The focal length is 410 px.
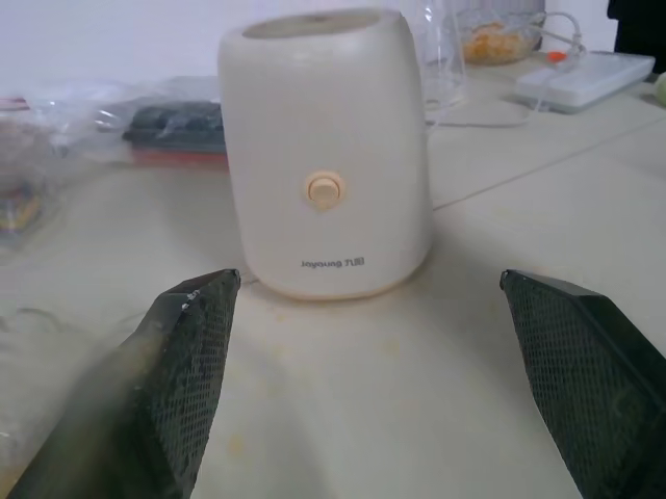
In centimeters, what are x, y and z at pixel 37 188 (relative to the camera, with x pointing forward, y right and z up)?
(40.6, -29.5, 6.2)

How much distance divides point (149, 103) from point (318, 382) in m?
0.447

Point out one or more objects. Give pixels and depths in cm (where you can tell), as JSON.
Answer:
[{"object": "small dish", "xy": [501, 33], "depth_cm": 65.7}, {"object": "white power strip", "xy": [588, 79]}]

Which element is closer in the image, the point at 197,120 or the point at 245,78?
the point at 245,78

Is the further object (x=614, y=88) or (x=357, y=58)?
(x=614, y=88)

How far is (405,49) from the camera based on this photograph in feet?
0.698

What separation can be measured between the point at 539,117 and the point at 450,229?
270 mm

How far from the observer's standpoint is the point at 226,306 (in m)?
0.092

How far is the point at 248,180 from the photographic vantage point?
0.241 m

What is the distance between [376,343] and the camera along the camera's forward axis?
228mm

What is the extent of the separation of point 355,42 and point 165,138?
13.17 inches

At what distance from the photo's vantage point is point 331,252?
239 millimetres

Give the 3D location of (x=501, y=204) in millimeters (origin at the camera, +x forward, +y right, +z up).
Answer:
(330, 135, 37)

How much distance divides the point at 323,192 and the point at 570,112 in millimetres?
403

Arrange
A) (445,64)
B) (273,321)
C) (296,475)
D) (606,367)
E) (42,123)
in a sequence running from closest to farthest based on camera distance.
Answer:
(606,367)
(296,475)
(273,321)
(42,123)
(445,64)

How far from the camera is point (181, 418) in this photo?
6.4 cm

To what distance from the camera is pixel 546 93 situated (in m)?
0.486

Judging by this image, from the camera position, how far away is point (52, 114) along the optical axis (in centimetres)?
42.9
